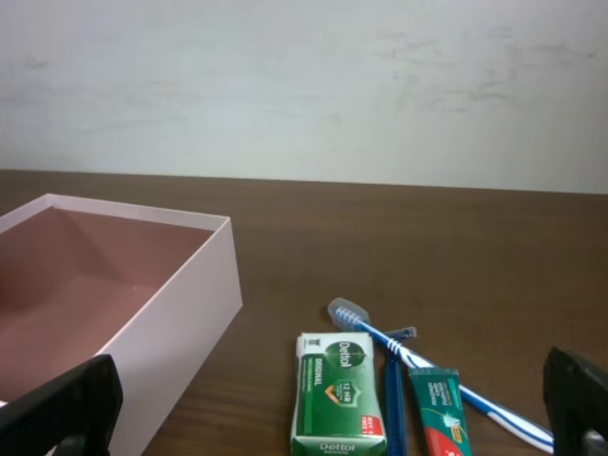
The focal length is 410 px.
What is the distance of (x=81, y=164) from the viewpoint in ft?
2.276

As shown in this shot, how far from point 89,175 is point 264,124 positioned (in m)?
0.312

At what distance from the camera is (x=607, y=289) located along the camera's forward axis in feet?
1.265

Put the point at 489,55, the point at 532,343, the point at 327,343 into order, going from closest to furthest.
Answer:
the point at 327,343
the point at 532,343
the point at 489,55

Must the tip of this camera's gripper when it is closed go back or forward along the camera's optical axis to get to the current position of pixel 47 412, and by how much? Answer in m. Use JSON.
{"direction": "back", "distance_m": 0.022}

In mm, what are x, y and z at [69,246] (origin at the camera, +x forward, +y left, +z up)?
(409, 230, -18)

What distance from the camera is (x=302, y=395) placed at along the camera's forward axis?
0.258m

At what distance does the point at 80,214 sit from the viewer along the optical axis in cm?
38.1

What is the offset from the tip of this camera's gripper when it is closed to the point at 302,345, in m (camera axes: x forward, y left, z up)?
(0.203, 0.004, -0.050)

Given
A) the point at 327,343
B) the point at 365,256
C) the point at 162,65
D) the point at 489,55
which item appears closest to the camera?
the point at 327,343

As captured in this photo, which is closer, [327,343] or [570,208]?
[327,343]

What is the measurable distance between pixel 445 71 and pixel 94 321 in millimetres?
499

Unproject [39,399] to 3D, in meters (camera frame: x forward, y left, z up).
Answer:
(0.073, 0.046, -0.030)

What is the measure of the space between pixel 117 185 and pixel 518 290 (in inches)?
22.54

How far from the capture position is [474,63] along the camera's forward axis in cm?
52.3

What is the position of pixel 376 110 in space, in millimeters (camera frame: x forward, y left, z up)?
(572, -103, 164)

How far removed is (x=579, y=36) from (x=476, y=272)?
1.090 feet

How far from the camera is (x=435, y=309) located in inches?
14.55

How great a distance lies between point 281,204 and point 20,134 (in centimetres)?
46.8

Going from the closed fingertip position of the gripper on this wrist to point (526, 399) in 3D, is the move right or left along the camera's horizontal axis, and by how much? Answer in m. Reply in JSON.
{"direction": "right", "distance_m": 0.154}

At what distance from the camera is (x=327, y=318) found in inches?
14.35

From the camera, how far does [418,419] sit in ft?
0.864

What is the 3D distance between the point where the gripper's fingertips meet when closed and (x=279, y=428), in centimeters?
20.2

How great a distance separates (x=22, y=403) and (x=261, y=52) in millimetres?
558

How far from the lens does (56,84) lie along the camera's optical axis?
632 mm

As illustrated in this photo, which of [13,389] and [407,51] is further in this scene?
[407,51]

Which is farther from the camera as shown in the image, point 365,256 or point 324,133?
point 324,133
